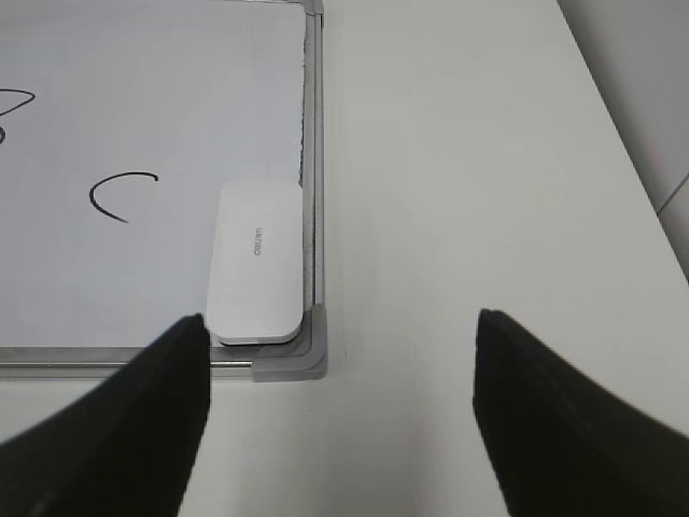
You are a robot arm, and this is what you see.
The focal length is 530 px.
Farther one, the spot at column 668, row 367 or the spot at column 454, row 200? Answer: The spot at column 454, row 200
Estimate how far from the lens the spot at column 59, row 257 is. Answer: ~382 millimetres
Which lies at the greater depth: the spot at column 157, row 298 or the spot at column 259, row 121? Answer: The spot at column 259, row 121
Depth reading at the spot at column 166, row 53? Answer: ~535 millimetres
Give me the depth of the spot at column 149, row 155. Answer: ~448 millimetres
